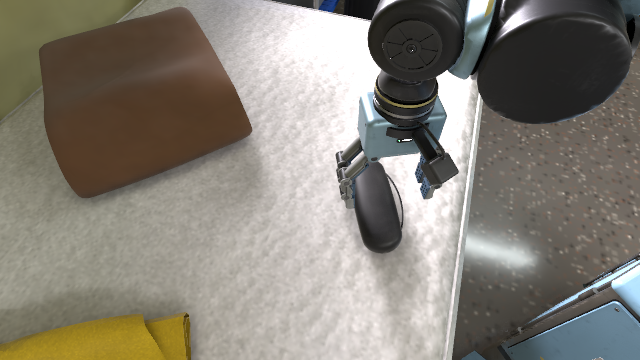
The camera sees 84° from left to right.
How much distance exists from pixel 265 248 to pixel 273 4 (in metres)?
0.677

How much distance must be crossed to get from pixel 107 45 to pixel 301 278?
0.560m

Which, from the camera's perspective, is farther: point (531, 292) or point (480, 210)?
point (480, 210)

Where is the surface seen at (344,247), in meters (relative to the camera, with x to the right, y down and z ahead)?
(0.036, 0.100, 0.528)

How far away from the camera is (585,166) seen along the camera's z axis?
1266 mm

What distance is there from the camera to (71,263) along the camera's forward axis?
514 mm

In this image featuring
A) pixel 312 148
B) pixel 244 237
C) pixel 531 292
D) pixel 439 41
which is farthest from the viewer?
pixel 531 292

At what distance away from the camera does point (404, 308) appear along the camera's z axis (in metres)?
0.481

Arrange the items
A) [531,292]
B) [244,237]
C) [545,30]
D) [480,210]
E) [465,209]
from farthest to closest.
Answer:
[480,210] > [531,292] > [465,209] > [244,237] > [545,30]

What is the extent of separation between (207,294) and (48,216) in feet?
0.945

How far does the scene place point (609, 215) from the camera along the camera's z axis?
1.153 metres

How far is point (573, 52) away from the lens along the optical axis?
0.240 m

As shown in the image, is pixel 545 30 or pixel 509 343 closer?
pixel 545 30

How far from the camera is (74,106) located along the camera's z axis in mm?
537

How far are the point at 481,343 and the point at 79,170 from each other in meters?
0.981

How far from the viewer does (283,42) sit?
807 mm

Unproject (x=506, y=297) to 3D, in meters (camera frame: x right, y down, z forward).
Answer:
(0.523, 0.330, 1.001)

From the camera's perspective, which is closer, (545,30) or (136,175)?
(545,30)

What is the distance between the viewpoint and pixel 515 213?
1.155 metres

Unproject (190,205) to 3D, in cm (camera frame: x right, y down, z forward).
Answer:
(-20.4, 4.0, 56.3)

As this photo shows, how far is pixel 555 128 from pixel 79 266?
5.079 feet

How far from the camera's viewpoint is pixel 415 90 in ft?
1.045

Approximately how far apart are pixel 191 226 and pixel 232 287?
0.388 ft
